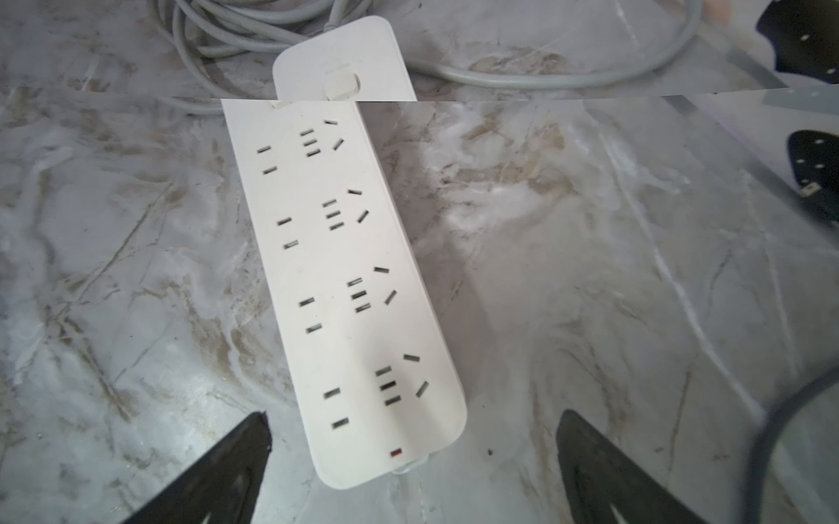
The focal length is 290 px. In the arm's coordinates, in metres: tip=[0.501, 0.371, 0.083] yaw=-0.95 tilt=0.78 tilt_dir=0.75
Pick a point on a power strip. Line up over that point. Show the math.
Power strip: pixel (374, 375)
Where the gripper would land: (422, 414)
Gap right in the picture ≈ -0.020 m
Gap up in the picture ≈ 0.013 m
Picture right, in the arm's axes = (cos(yaw), sin(yaw)) = (cos(-0.95), sin(-0.95)) = (0.582, -0.813)
Picture up, in the arm's axes = (-sin(yaw), cos(yaw)) = (0.813, 0.582)
Move = gap right × picture right + gap up × picture up = -0.020 × (0.582, -0.813) + 0.013 × (0.813, 0.582) = (-0.001, 0.024) m
New position = tip + move = (0.501, 0.371) + (-0.001, 0.024) = (0.500, 0.395) m
Distance to move = √((-0.001)² + 0.024²) = 0.024 m
Lined up before moving (within 0.02 m)? 0.024 ≥ 0.02, so no
